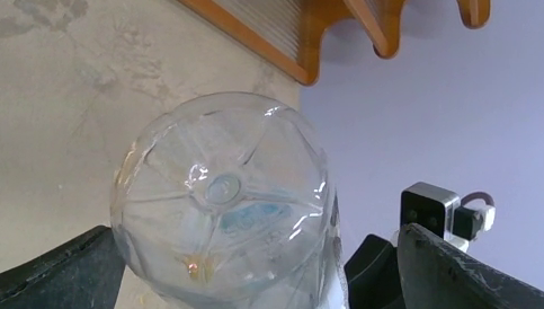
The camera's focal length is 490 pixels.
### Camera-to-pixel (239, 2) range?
0.617 meters

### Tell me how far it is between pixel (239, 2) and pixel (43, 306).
0.565 meters

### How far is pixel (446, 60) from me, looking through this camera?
0.789 meters

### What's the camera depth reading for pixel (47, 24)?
0.374 meters

